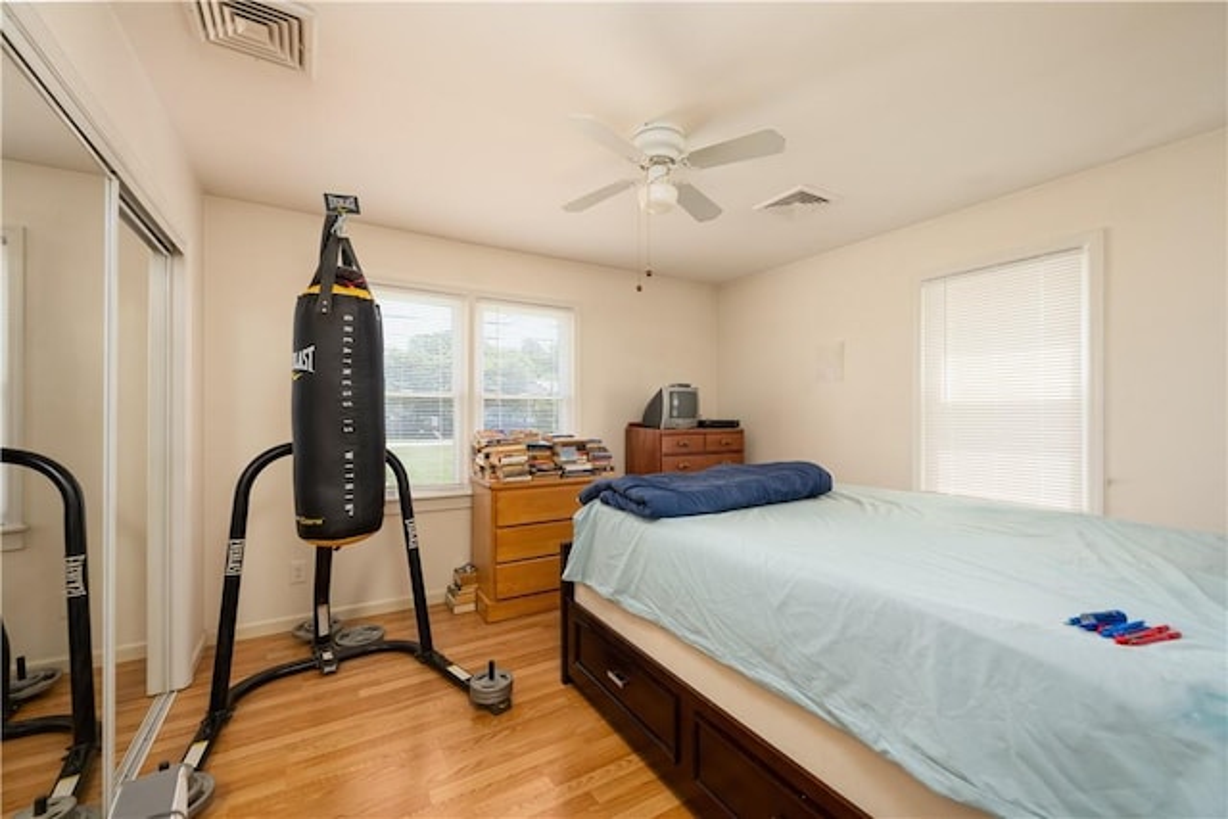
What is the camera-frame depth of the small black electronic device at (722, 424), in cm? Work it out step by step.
Opposite edges: (697, 423), (740, 424)
Physical size across the view ≈ 36.2 cm
Apparent size = √((740 - 697)² + (424 - 423)²) = 43 px
Focal length ≈ 500 px
Depth = focal length · physical size / apparent size = 500 · 36.2 / 43 = 420.9 cm
